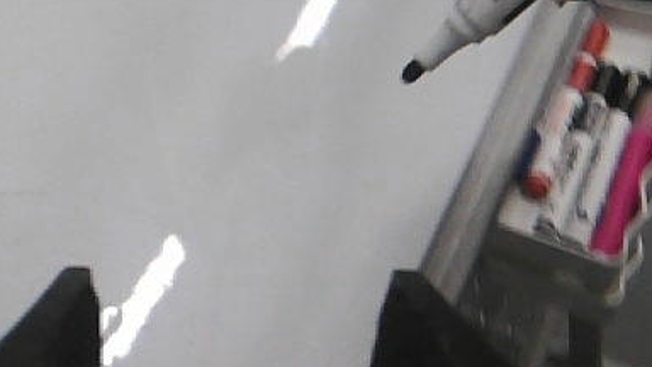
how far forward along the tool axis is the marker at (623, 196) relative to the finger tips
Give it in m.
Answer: 0.346m.
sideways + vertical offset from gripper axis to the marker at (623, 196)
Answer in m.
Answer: 0.234m to the right, 0.162m down.
